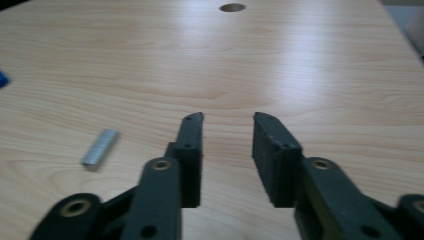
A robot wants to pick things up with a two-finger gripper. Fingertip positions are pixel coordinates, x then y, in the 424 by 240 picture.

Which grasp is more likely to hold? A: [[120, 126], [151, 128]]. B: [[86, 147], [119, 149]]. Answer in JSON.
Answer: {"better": "B", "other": "misses"}

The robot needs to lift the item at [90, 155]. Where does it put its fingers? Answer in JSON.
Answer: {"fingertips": [[84, 146], [121, 151]]}

